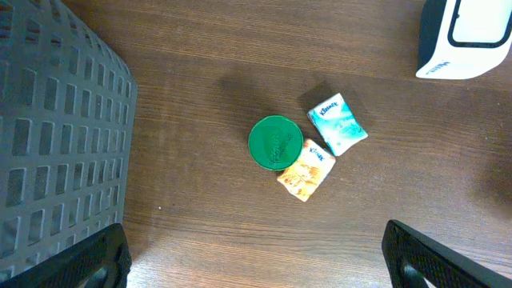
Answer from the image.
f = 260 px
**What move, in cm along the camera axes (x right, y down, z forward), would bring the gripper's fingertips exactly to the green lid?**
2.3, -3.9, 21.5

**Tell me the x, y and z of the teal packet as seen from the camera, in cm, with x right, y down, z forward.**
10.3, -3.8, 36.1

